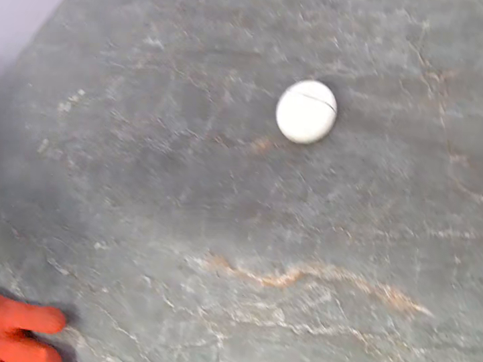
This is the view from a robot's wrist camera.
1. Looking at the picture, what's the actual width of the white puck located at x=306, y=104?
Measured across, the white puck located at x=306, y=104 comes to 5.0 centimeters.
